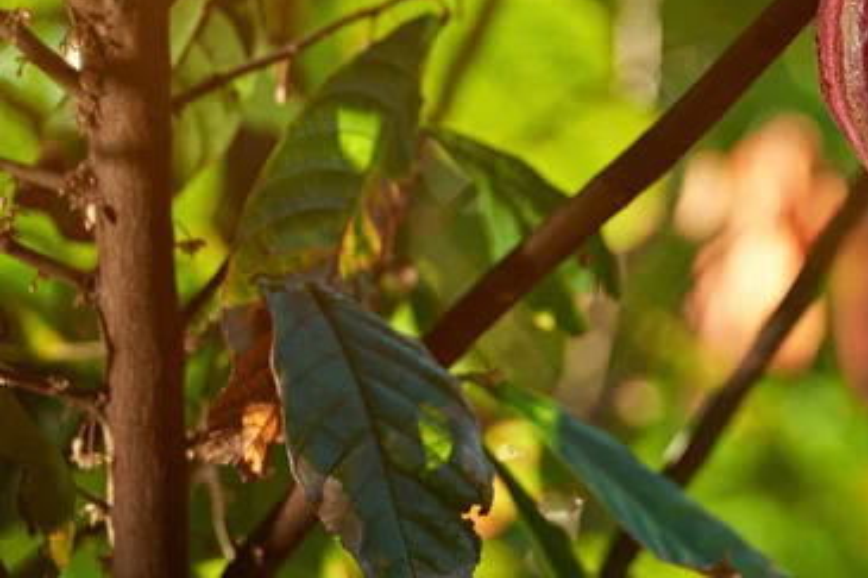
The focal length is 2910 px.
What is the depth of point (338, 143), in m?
1.325
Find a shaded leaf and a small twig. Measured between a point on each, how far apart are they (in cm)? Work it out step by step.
Shaded leaf: at (331, 162), depth: about 131.5 cm
Small twig: at (307, 41), depth: about 130.9 cm
Difference in the image plane: about 5.6 cm
Depth difference = 131.5 - 130.9 = 0.6 cm
Total distance = sqrt(difference in the image plane^2 + depth difference^2) = sqrt(5.6^2 + 0.6^2) = 5.6 cm
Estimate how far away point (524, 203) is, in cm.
139.9
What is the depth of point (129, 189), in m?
1.170
